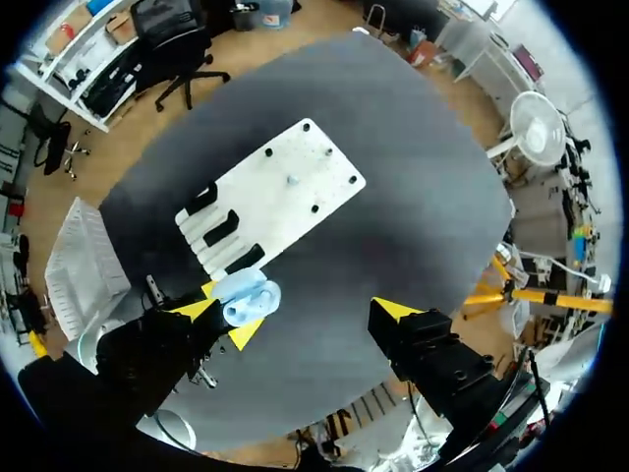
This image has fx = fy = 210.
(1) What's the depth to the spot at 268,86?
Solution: 34.8 centimeters
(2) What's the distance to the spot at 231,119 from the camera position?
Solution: 33.9 centimeters
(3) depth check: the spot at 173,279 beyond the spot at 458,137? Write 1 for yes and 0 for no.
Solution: 0
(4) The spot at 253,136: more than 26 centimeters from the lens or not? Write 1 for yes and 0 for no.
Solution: 1
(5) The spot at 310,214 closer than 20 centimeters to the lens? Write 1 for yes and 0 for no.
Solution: 0
